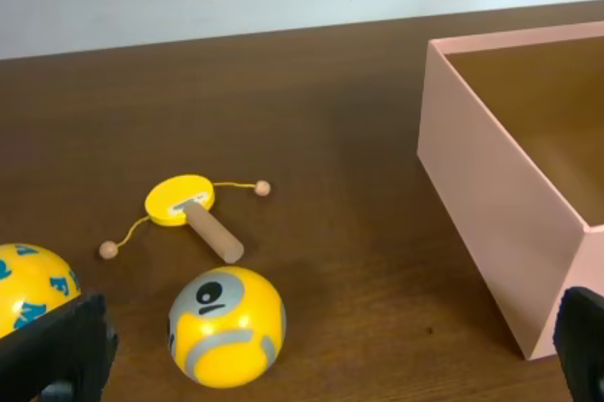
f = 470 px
(1) How far forward until the jaws are level with the yellow ball @ (12, 283)? A rough figure will do. Answer in a sentence.
Solution: Along where the gripper points, the separation between its tips and the yellow ball @ (12, 283) is 0.10 meters.
(2) What's the left-right separation from the fingertips to the yellow ball @ (12, 283)? A rough figure will do. Answer in a sentence.
Solution: Compared with the fingertips, the yellow ball @ (12, 283) sits off to the side by 0.16 meters left.
